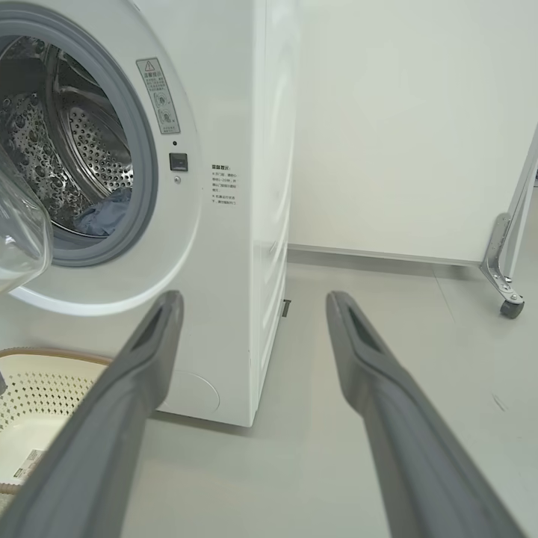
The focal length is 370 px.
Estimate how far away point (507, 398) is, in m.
0.68
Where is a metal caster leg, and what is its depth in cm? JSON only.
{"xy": [511, 308], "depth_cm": 88.3}
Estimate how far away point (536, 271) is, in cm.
110.2
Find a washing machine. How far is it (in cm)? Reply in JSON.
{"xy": [89, 113], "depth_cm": 73.6}
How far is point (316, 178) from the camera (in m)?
1.00
